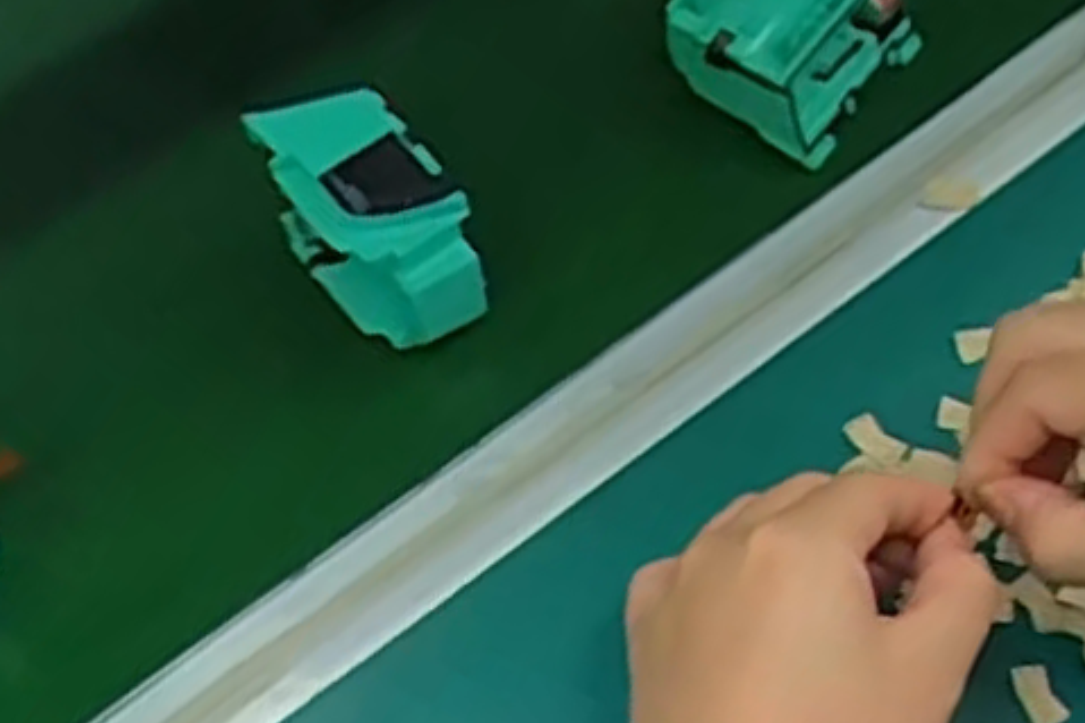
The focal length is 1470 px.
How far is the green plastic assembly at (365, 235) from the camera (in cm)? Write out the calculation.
Edge pixels: (325, 95), (423, 346)
Real span ~ 8.9 cm
Apparent span = sqrt((423 - 325)**2 + (346 - 95)**2) = 269 px
Distance from the camera = focal length * real span / apparent span = 1470 * 8.9 / 269 = 48.6 cm
